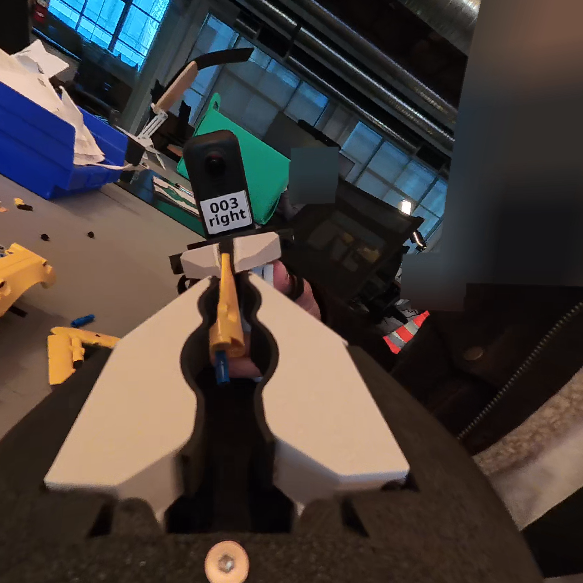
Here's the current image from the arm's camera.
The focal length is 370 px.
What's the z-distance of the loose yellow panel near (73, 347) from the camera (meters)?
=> Approx. 0.239 m
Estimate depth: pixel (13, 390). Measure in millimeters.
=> Approx. 187 mm
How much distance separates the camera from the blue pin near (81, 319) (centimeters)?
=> Approx. 27.2 cm
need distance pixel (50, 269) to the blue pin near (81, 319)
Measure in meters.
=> Approx. 0.049 m
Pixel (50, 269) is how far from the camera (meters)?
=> Approx. 0.243 m
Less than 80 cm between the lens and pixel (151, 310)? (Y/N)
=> Y
